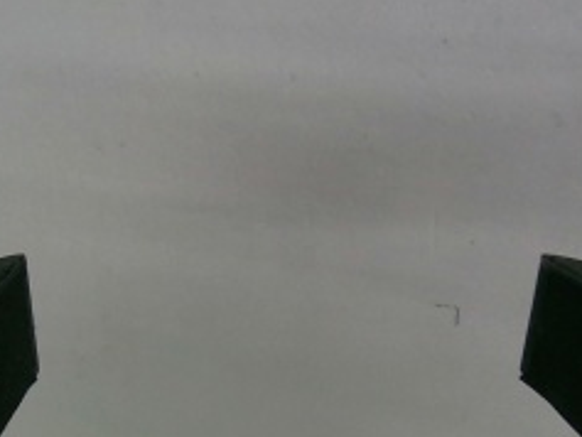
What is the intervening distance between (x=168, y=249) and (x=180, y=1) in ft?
0.253

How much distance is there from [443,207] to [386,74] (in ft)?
0.135

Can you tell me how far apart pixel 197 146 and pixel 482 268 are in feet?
0.302

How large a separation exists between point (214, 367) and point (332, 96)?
9.3 cm

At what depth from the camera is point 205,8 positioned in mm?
163

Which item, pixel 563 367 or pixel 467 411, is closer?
pixel 563 367

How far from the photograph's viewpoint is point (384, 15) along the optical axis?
156 mm

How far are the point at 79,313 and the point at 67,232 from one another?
0.029 m

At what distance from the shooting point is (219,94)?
0.165m

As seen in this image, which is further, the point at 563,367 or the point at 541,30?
the point at 541,30

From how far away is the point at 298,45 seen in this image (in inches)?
6.31

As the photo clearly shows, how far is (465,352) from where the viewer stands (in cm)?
16.2

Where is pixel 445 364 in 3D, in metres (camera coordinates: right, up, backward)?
(0.045, -0.044, -0.163)

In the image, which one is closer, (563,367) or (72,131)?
(563,367)

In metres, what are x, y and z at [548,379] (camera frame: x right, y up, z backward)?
(0.043, -0.027, -0.093)

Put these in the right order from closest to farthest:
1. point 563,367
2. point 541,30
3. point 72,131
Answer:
point 563,367
point 541,30
point 72,131

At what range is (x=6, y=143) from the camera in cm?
17.6

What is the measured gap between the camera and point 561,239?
6.13 inches

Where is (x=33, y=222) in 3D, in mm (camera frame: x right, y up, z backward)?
(-90, -1, -177)

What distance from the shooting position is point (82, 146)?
0.565 ft

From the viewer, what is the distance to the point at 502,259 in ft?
0.519

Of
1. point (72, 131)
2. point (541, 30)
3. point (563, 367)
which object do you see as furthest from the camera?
point (72, 131)

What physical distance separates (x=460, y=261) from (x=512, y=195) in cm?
2.3
